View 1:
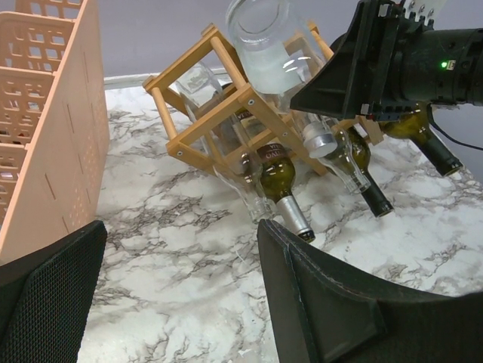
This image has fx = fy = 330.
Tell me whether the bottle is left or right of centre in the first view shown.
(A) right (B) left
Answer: A
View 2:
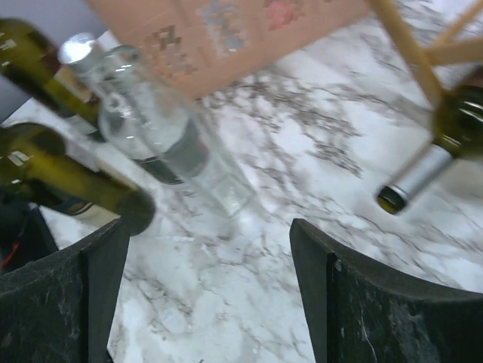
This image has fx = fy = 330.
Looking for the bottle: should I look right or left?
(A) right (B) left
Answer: B
